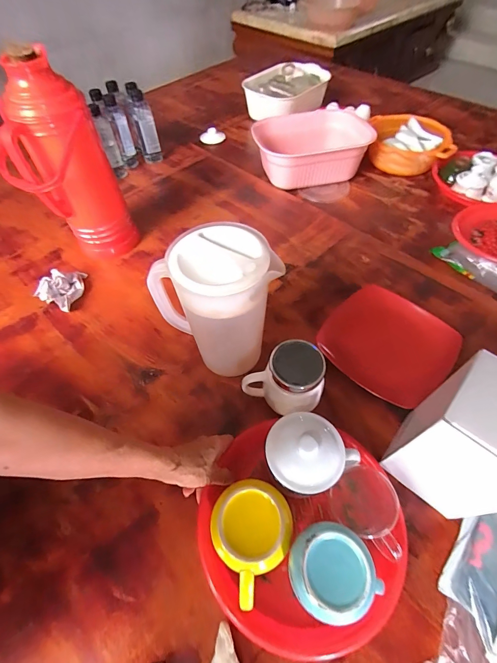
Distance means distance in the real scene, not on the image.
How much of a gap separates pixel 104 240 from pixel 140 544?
57.8cm

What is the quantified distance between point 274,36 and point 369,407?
8.460 feet

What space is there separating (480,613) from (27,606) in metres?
0.537

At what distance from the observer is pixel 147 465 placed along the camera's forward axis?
35.8 centimetres

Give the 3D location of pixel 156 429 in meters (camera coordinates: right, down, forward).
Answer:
(-0.146, 0.155, 0.505)

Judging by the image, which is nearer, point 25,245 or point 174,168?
point 25,245

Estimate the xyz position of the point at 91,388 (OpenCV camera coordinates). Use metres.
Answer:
(-0.269, 0.099, 0.551)

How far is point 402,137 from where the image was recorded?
0.927 m

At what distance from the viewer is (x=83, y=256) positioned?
742mm

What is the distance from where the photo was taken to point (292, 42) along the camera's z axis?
1986 mm

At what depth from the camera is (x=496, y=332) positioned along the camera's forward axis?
0.602m

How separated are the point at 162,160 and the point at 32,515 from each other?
967 millimetres

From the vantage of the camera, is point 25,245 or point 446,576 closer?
point 446,576

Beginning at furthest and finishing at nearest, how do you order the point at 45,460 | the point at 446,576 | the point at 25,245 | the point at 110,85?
the point at 110,85 > the point at 25,245 > the point at 446,576 > the point at 45,460

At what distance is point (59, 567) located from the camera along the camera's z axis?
0.409 m

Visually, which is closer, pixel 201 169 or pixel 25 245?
pixel 25 245

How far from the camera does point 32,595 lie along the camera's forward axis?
393mm

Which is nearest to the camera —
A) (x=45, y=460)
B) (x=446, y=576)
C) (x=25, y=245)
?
(x=45, y=460)

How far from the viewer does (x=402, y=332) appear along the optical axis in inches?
22.21

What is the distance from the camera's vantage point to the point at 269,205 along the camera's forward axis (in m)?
0.864

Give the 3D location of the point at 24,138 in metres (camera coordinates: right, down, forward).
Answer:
(-0.373, -0.321, 0.533)

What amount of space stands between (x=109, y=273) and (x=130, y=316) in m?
0.141

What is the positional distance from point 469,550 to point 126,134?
3.833 ft
